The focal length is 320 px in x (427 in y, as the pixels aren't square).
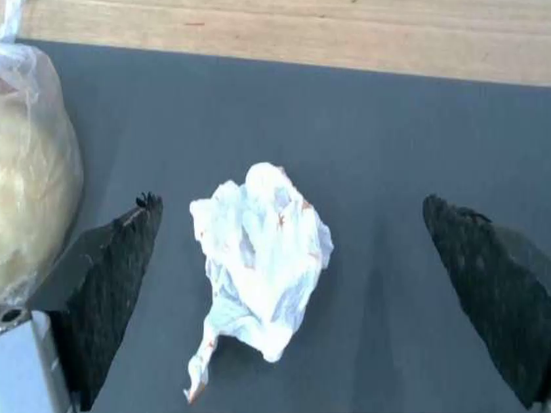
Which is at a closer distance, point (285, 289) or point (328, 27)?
point (285, 289)

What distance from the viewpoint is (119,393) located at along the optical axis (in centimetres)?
12.3

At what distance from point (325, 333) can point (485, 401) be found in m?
0.064

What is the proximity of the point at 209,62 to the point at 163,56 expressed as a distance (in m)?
0.029

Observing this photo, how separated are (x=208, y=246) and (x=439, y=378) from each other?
0.100m

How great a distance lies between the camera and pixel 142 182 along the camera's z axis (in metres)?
0.158

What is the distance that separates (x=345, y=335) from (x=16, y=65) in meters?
0.169

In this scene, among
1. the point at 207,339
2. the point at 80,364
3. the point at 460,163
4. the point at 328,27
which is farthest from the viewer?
the point at 328,27

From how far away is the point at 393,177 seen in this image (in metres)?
0.161

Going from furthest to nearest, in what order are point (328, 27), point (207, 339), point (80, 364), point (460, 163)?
point (328, 27) → point (460, 163) → point (207, 339) → point (80, 364)

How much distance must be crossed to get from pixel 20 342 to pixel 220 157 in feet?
0.364

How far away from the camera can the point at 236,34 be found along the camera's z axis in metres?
0.199

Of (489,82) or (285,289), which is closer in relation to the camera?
(285,289)

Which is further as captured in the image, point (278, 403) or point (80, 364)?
point (278, 403)

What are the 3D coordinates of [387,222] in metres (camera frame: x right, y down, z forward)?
(0.053, 0.006, 0.152)

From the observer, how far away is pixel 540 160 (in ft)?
0.545

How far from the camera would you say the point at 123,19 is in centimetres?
20.3

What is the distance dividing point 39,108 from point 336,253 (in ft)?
0.462

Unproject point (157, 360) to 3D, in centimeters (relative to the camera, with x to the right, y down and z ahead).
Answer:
(-4.8, 4.7, 12.8)

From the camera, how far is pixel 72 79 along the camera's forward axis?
182 mm

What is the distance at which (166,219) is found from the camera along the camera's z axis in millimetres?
151

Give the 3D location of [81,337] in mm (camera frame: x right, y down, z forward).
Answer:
(-47, 24, 75)

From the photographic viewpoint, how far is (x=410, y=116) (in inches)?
6.91
